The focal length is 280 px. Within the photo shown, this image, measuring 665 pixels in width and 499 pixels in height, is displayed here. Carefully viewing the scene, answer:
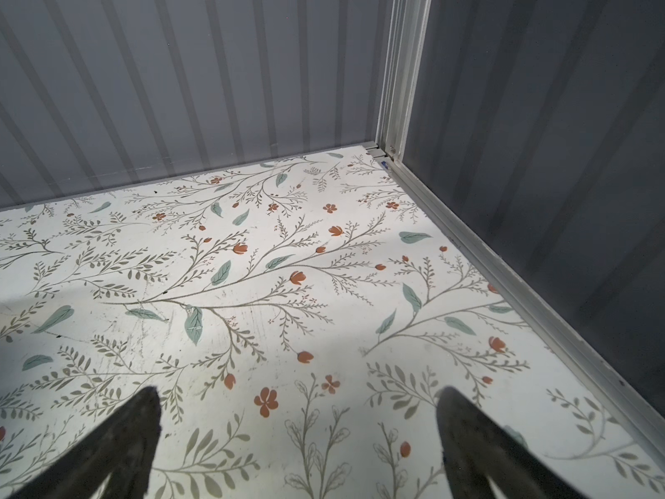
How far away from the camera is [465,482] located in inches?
3.41

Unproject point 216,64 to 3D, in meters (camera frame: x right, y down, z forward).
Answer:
(-0.157, -0.234, 0.355)

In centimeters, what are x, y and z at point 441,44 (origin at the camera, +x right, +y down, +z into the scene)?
(13.4, -24.1, 36.5)

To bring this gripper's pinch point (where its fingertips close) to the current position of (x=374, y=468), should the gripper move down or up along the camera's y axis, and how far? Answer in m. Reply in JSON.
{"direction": "down", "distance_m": 0.072}

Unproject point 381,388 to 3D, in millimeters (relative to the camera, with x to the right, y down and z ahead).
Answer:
(32, 90, 202)

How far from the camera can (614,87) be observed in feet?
0.732

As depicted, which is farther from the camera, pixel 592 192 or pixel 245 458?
pixel 592 192

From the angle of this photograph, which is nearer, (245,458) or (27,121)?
(245,458)

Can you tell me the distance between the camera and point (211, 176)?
39.2 cm

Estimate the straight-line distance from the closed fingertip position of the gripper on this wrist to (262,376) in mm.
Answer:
121

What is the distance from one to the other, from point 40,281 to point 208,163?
262 millimetres

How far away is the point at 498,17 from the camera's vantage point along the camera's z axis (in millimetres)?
290

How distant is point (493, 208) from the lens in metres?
0.347

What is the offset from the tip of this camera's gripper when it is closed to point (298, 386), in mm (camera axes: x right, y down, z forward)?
(-13, 43, 105)

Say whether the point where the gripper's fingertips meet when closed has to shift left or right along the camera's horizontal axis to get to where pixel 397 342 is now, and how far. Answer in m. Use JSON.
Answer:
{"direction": "right", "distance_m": 0.061}

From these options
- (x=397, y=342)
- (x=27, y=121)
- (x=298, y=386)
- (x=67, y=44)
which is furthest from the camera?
(x=27, y=121)

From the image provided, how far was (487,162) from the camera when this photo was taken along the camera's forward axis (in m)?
0.340

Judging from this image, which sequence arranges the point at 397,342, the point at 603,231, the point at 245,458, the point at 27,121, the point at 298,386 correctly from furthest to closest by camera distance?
the point at 27,121 > the point at 603,231 > the point at 397,342 > the point at 298,386 > the point at 245,458

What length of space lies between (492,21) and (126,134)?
46.4 cm

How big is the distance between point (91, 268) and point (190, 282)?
0.116 m

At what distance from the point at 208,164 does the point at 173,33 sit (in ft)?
0.547

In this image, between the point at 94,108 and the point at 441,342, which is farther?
the point at 94,108

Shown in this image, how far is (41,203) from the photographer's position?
34.3cm

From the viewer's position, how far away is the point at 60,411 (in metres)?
0.177

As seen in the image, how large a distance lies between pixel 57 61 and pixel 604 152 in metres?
0.557

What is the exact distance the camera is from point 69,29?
0.283 m

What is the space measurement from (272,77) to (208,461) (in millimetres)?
419
